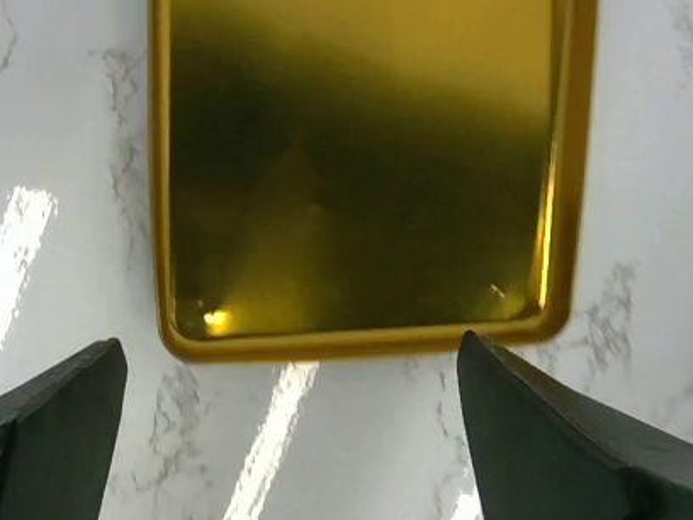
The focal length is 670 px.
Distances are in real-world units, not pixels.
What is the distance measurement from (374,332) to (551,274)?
83mm

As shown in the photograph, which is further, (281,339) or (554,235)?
(554,235)

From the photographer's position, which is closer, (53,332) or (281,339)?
(53,332)

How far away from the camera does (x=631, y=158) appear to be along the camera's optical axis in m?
0.308

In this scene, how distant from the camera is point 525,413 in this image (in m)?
0.108

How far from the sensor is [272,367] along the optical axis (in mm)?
272

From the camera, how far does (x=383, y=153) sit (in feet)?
0.892

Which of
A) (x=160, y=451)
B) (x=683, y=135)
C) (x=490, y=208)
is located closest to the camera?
(x=160, y=451)

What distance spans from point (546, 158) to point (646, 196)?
0.057 meters

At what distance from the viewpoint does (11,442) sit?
0.288ft

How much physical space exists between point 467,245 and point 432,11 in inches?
3.79

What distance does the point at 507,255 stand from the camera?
29.4 centimetres

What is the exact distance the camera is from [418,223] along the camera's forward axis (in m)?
0.280

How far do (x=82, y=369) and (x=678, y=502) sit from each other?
0.096 meters

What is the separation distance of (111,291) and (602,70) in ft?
0.743

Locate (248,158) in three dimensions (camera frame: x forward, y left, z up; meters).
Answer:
(0.256, 0.038, 0.039)

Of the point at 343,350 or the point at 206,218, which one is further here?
the point at 343,350

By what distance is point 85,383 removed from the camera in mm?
119

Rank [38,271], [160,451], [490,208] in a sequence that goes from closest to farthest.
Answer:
[38,271] < [160,451] < [490,208]

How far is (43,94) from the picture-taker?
0.762ft

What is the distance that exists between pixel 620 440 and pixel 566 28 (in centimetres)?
23.8

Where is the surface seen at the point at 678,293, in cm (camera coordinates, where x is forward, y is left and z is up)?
(32.7, -15.7, -1.6)

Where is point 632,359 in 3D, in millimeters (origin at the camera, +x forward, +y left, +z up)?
(324, -135, -47)
